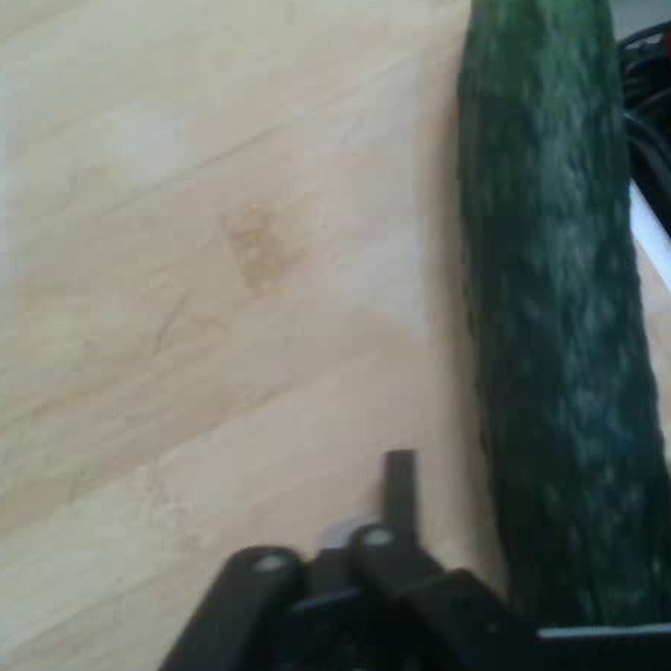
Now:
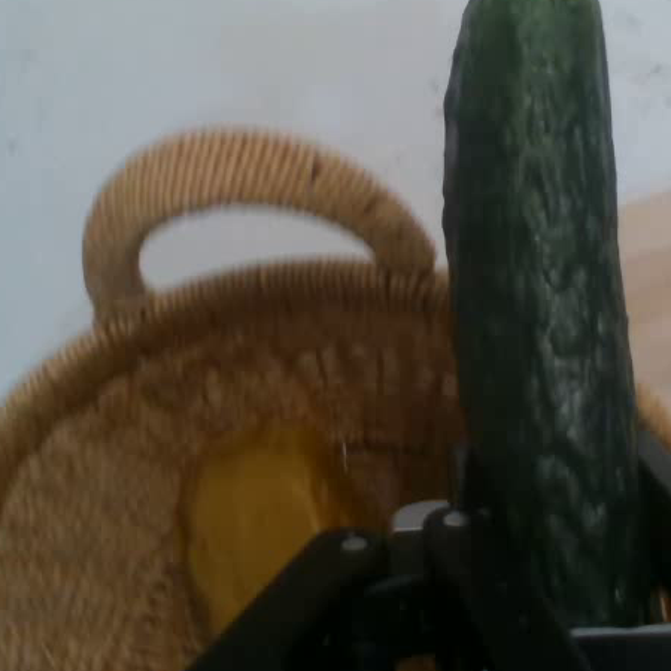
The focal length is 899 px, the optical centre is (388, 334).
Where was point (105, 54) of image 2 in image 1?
out of view
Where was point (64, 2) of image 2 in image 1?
out of view
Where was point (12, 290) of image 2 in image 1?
out of view
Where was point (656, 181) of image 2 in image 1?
out of view
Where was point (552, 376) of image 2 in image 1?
moved
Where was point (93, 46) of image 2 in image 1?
out of view
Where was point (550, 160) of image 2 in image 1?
moved
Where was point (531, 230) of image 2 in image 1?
moved
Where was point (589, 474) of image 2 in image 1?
moved
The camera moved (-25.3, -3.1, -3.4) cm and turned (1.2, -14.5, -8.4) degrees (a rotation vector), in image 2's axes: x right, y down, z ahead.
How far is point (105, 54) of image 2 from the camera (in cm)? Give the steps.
In image 1: out of view, so can't triangulate
Depth: about 41.6 cm
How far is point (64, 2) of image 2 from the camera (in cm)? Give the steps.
In image 1: out of view, so can't triangulate
Depth: about 43.0 cm
